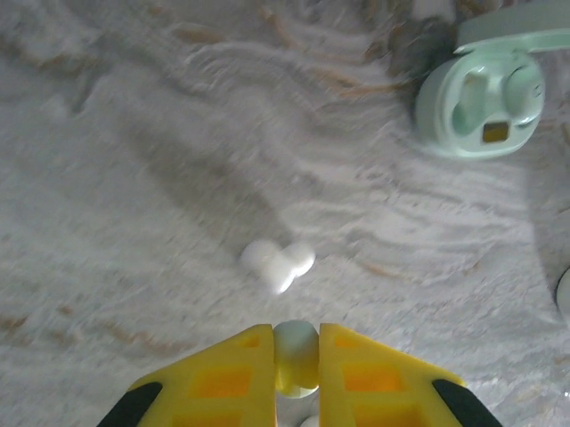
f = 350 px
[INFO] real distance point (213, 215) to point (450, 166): 109 millimetres
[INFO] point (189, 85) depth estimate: 110 millimetres
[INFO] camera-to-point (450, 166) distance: 159 millimetres
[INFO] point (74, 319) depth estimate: 113 millimetres
